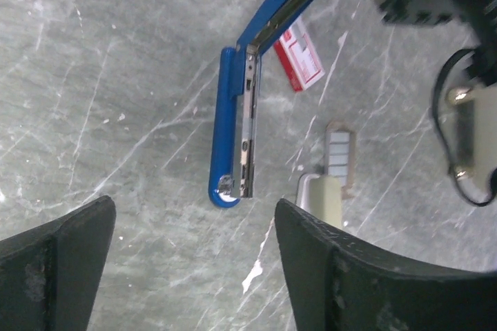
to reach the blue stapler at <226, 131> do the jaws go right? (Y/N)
Y.
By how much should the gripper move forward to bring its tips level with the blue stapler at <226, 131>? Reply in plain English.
Close to 12.0 centimeters.
